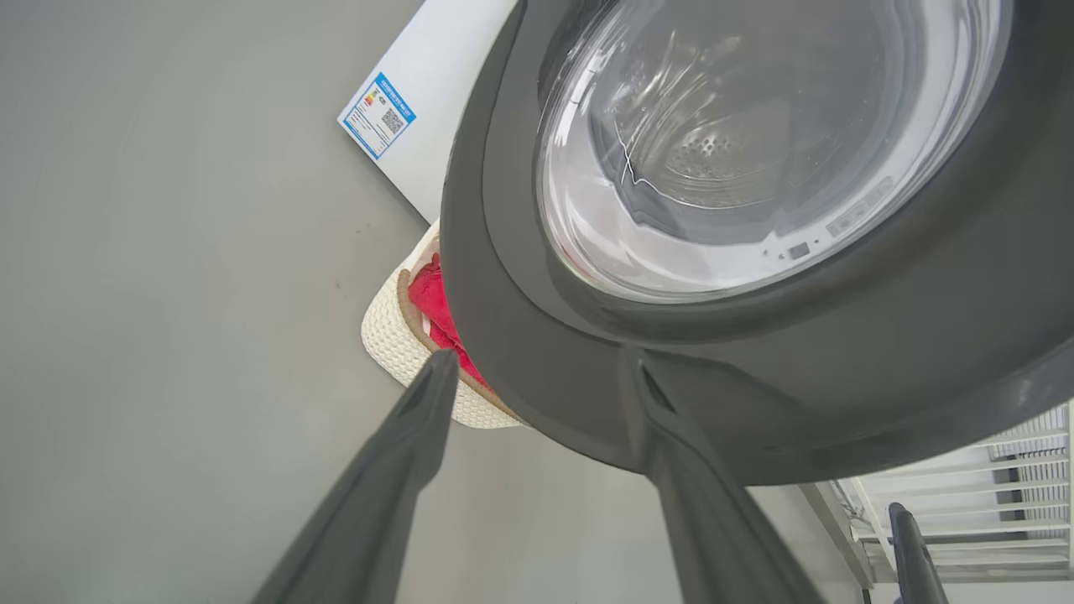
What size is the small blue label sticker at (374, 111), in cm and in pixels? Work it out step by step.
Physical size: about 7.4 cm
Endpoints: (359, 98), (399, 134)
Size in the image = sqrt((399 - 359)^2 + (134 - 98)^2) = 54 px
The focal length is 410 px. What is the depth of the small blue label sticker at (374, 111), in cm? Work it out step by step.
Depth = focal length * physical size / size in the image = 410 * 7.4 / 54 = 56.2 cm
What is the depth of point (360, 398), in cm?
50.5
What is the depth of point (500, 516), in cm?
62.2
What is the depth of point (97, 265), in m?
0.347
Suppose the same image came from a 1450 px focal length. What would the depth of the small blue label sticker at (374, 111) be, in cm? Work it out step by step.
Depth = focal length * physical size / size in the image = 1450 * 7.4 / 54 = 198.7 cm
